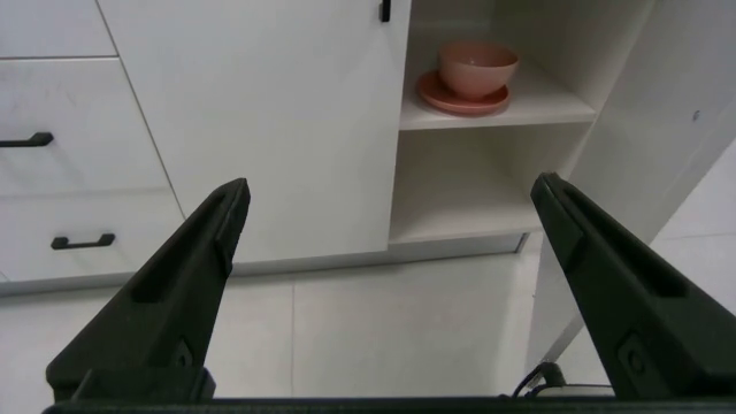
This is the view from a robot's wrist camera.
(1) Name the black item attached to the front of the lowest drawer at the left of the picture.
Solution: A drawer handle
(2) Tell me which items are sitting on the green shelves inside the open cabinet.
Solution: The shelves are white, not green; pink dishware is on one
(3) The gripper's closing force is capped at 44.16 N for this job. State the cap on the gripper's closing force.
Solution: 44.16 N
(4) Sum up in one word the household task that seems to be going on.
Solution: Tidying
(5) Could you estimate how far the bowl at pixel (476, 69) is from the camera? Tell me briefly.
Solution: I'd say 25.2 inches.
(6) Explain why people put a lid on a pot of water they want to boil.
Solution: A lid traps heat and steam, so the water boils faster.
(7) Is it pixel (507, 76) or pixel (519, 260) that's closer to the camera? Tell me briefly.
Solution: pixel (507, 76)
